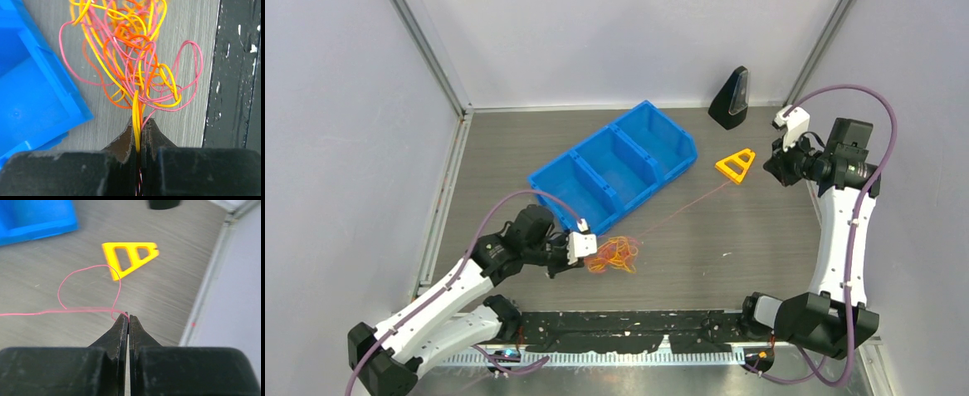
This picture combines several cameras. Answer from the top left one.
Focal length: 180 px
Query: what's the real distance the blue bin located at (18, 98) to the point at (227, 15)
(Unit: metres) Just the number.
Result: 0.346
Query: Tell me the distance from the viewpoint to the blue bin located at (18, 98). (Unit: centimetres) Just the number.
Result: 29.6
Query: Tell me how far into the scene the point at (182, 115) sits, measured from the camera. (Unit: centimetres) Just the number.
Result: 25.9
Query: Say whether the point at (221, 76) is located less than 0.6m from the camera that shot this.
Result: yes
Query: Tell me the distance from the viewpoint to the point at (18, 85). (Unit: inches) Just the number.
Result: 11.6
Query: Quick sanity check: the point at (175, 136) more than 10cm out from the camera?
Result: yes
